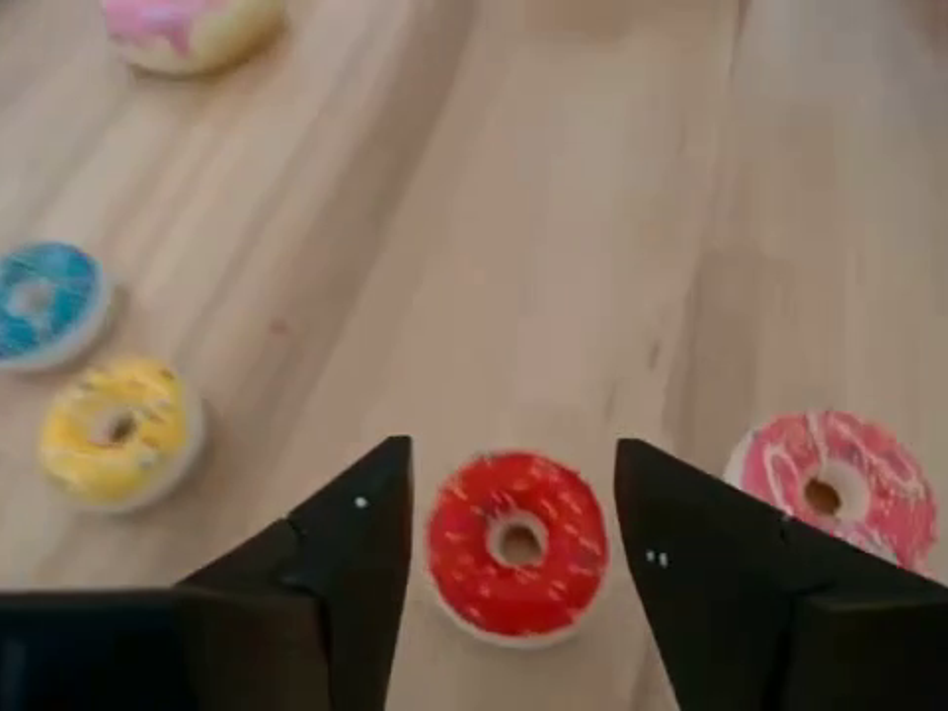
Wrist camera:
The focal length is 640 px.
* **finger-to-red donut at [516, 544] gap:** 53 mm
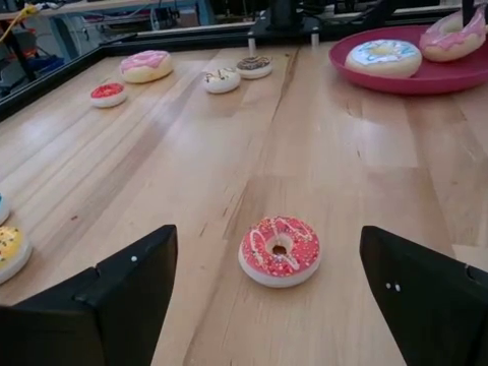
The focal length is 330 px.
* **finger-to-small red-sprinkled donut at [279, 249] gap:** 97 mm
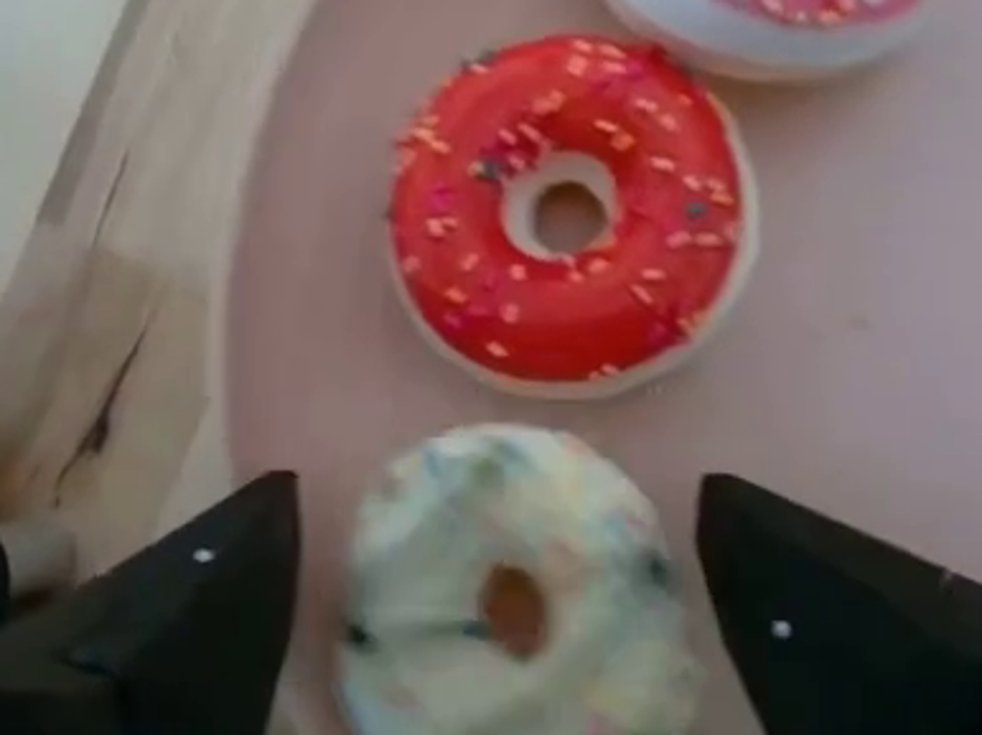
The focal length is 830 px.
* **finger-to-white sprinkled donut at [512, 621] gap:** 15 mm
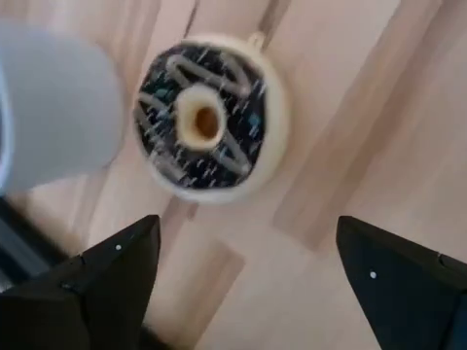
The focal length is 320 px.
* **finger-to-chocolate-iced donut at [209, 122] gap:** 57 mm
